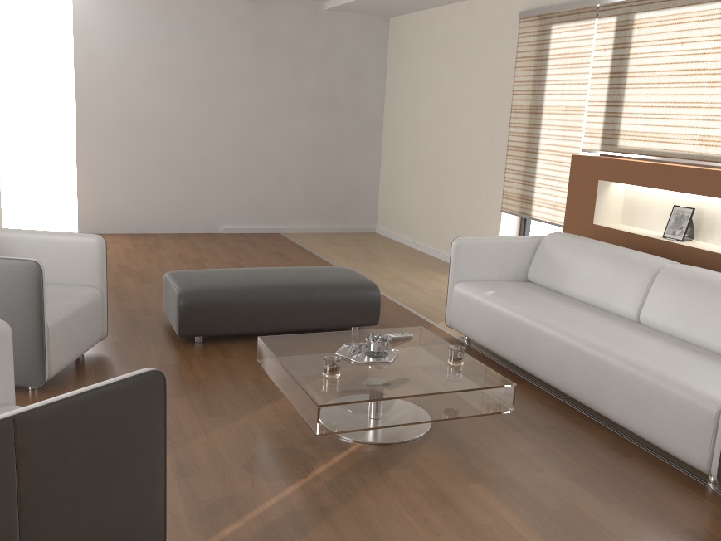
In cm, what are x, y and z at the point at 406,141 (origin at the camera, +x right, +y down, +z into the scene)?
(52, -144, 822)

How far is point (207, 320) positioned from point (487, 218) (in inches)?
128

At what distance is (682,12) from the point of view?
4546 mm

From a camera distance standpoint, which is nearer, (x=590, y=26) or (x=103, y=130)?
(x=590, y=26)

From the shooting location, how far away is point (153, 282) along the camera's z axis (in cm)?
585

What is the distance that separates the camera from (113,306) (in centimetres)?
510

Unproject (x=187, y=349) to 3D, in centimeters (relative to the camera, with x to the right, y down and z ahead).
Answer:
(-100, 46, 428)

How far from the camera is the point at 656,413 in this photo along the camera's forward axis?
3117 millimetres

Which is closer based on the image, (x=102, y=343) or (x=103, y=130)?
(x=102, y=343)

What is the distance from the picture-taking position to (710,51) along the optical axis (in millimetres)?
4356

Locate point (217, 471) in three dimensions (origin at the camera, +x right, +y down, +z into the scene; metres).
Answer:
(-0.55, 0.78, 2.87)

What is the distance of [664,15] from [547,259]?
5.66ft

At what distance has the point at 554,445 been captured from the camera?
326 centimetres

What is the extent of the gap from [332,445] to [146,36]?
19.2 ft

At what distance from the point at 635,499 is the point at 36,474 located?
2.15 m

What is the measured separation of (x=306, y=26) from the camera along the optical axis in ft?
26.9

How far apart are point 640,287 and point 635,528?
5.68 feet

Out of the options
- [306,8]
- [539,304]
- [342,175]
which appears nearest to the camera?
[539,304]

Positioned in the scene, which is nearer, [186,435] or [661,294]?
[186,435]

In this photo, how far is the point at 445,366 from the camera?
332cm

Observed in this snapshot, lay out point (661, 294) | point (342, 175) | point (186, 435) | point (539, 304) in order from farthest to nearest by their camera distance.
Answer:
point (342, 175)
point (539, 304)
point (661, 294)
point (186, 435)

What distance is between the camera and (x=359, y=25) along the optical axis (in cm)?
843

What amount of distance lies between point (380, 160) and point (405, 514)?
663 cm
